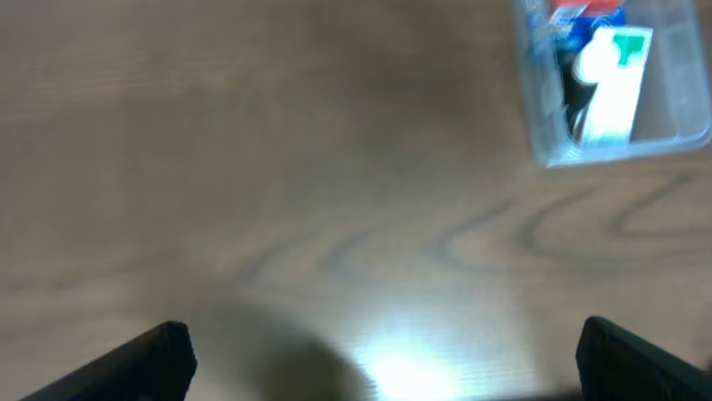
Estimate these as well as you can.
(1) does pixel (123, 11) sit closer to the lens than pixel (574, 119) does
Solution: no
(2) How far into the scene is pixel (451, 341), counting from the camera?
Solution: approximately 41.8 cm
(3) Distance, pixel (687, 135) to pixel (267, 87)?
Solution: approximately 46.7 cm
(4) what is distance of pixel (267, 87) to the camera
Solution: approximately 47.2 cm
